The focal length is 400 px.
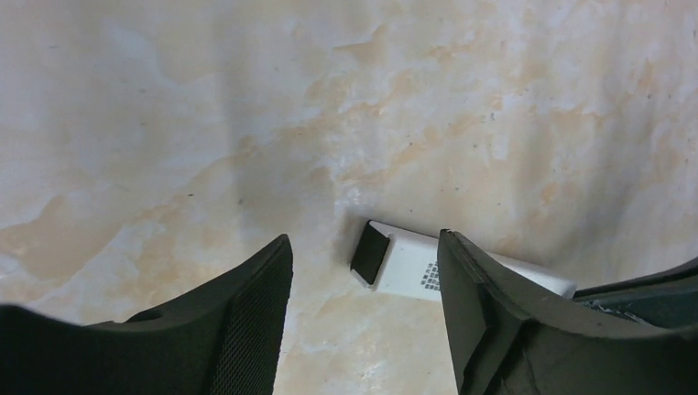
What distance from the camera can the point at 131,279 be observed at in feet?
0.55

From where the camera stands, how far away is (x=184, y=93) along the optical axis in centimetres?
15.6

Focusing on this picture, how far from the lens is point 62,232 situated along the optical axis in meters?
0.15

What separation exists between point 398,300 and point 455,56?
13.6cm

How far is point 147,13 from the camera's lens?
0.475 ft

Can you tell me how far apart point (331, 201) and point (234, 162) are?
4.9cm

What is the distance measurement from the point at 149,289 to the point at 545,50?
0.24 meters

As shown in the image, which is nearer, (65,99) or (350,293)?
(65,99)

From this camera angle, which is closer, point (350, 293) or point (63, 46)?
point (63, 46)

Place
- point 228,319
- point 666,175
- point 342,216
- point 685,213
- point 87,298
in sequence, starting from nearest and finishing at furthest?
1. point 228,319
2. point 87,298
3. point 342,216
4. point 666,175
5. point 685,213

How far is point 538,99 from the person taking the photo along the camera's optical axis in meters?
0.23

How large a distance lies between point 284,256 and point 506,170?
15.8 cm

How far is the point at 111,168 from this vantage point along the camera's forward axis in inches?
6.05

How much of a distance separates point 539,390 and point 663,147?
320 mm

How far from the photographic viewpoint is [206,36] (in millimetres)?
154

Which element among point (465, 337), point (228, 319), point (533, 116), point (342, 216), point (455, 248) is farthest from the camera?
point (533, 116)

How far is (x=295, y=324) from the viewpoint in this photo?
20.3cm

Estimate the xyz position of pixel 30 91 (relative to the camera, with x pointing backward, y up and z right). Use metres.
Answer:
(-0.138, 0.036, -0.108)

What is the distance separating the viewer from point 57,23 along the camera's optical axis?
13.6 centimetres

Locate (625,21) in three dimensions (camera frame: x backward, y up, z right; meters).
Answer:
(-0.240, 0.113, 0.177)

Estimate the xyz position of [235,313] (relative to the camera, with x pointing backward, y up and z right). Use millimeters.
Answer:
(-84, -24, -23)

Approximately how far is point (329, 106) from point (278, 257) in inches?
3.28

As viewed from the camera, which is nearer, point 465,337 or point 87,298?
point 465,337
